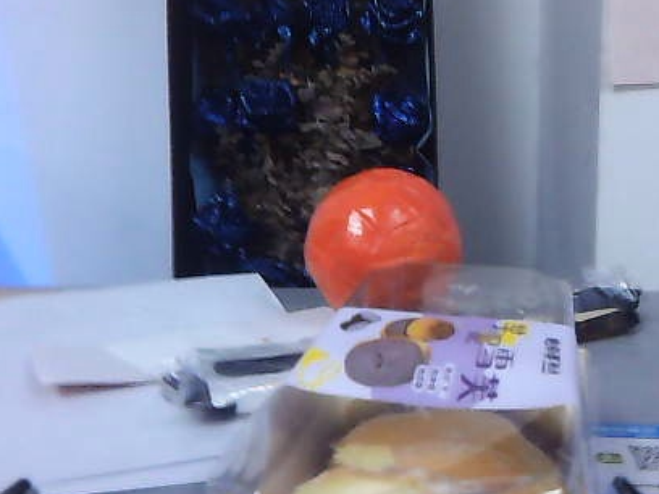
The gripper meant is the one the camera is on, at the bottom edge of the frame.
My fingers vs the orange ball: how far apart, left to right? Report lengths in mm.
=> 2 mm to the right
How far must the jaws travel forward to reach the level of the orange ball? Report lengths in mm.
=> 211 mm
